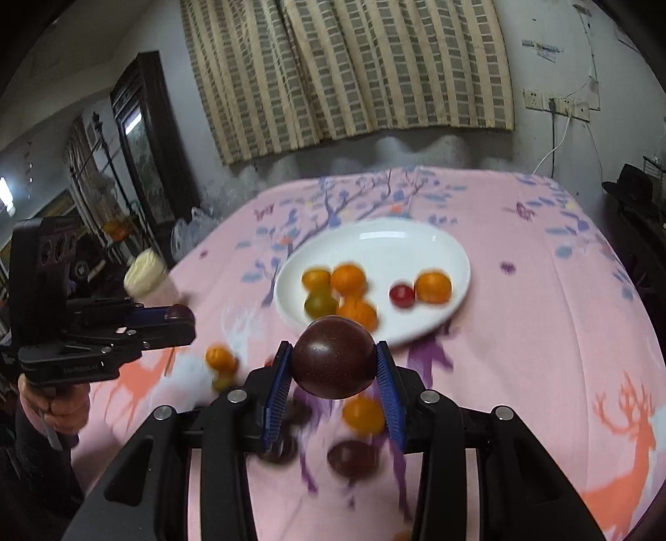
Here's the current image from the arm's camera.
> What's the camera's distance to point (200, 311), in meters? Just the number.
0.395
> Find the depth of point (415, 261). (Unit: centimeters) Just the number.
35.3
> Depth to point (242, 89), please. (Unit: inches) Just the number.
36.2
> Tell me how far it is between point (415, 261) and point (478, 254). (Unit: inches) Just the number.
4.0
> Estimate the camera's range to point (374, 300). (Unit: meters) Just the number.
0.316
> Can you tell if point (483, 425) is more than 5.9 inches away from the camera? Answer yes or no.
No
